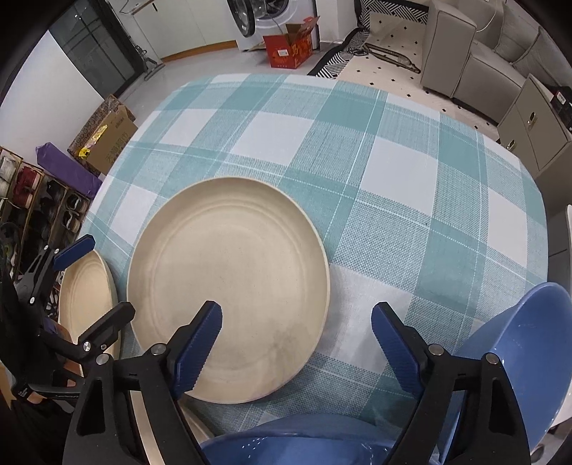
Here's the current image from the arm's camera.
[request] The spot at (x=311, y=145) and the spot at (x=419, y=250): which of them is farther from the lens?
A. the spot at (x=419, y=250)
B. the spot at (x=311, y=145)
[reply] B
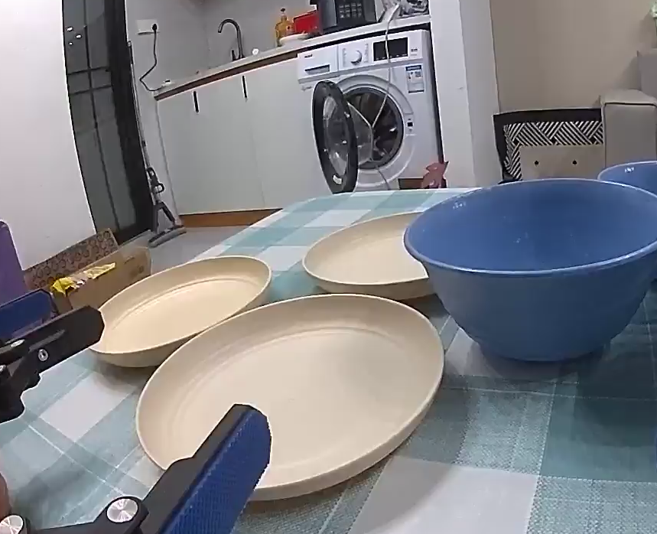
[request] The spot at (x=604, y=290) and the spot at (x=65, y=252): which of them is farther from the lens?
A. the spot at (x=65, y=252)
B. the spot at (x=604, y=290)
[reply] A
